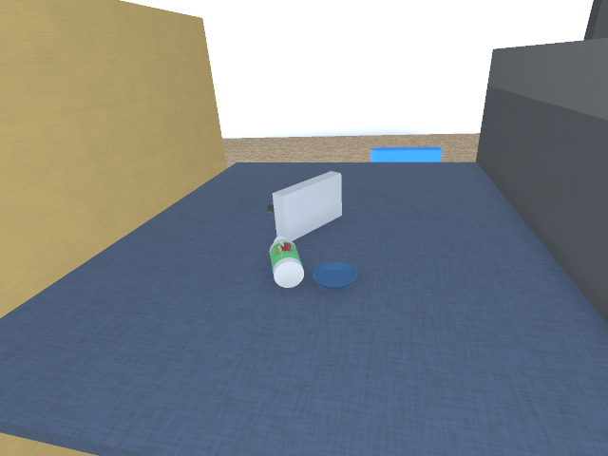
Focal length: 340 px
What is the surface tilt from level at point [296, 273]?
90°
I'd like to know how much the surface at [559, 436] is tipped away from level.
0°
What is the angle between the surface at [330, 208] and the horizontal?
90°
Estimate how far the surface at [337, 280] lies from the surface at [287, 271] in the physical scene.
9.7 cm
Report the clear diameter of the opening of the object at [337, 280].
8.0 cm
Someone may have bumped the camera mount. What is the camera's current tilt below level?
25°
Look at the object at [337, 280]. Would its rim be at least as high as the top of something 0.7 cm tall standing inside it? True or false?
true
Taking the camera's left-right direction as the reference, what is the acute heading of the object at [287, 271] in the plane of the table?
80°
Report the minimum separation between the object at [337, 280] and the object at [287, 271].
1.8 cm
